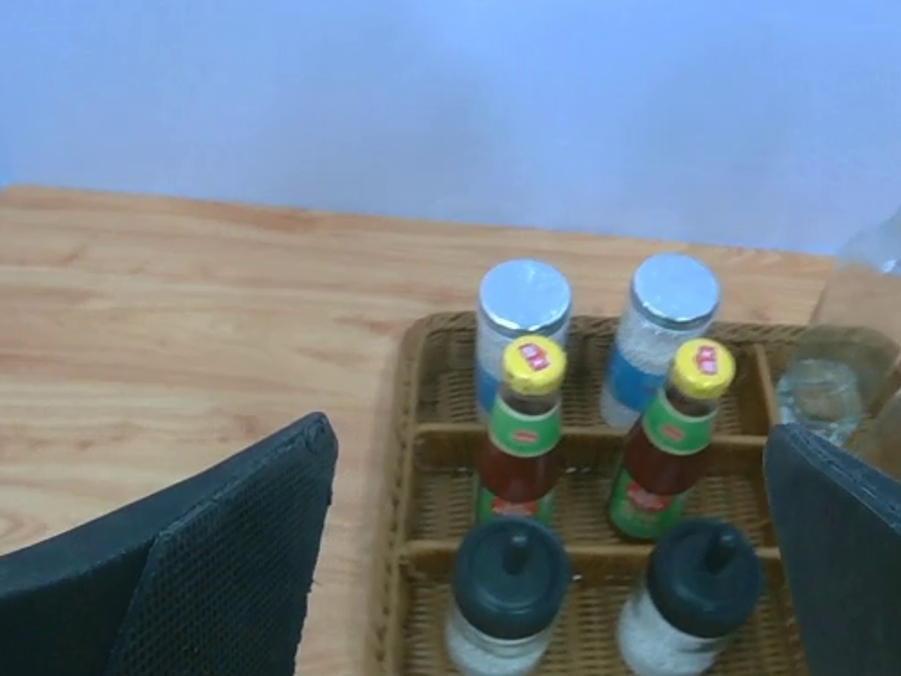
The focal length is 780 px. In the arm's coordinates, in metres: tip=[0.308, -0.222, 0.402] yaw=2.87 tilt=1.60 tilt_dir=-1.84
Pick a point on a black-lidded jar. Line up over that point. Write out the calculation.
Black-lidded jar: at (509, 579)
Spot straight below the gripper: below the image
Gap right in the image ≈ 0.003 m
Gap up in the image ≈ 0.089 m
Image right, in the arm's axes = (cos(yaw), sin(yaw)) = (cos(2.87), sin(2.87)) = (-0.963, 0.268)
Image up, in the arm's axes = (-sin(yaw), cos(yaw)) = (-0.268, -0.963)
Move = gap right · image right + gap up · image up = 0.003 · (-0.963, 0.268) + 0.089 · (-0.268, -0.963) = (-0.027, -0.085) m
Goal = tip + move = (0.308, -0.222) + (-0.027, -0.085) = (0.281, -0.307) m
Distance to move = √((-0.027)² + (-0.085)²) = 0.089 m
Already lined up (within 0.02 m)? 0.089 ≥ 0.02, so no
